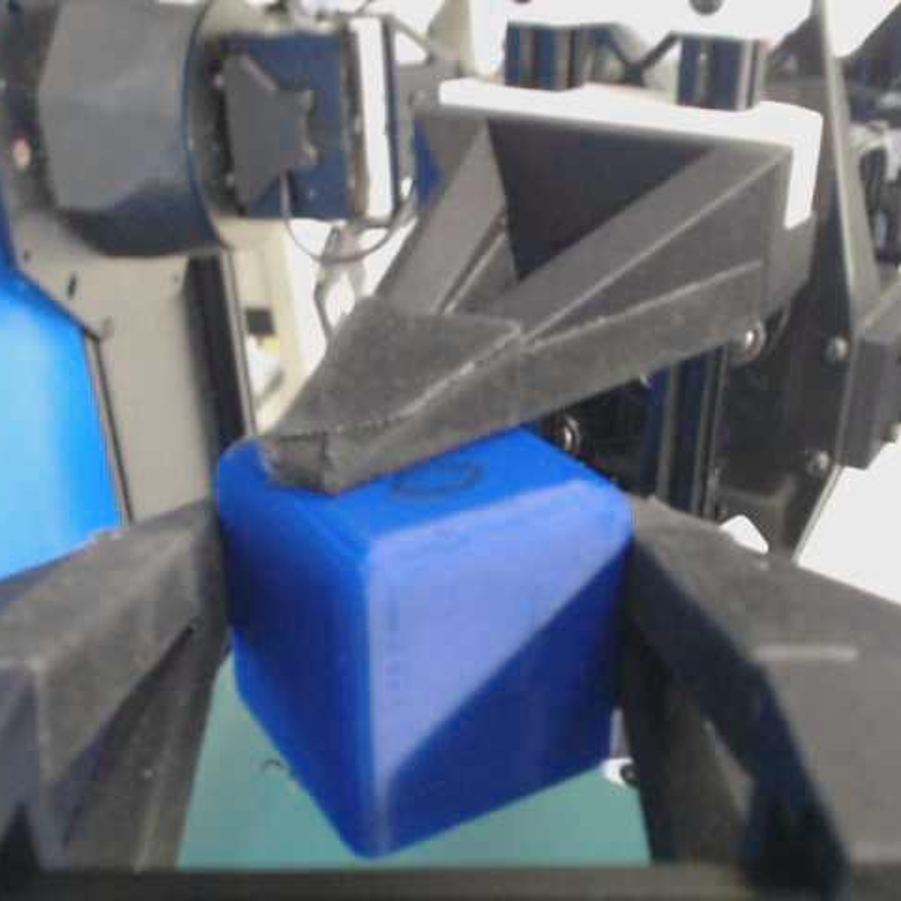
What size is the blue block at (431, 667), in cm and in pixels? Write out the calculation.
Physical span ≈ 4.0 cm
Edge pixels: (423, 464), (439, 832)
Apparent span = √((439 - 423)² + (832 - 464)²) = 368 px
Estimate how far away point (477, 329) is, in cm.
14.8
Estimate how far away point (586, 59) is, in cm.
20.2
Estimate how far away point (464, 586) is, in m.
0.12
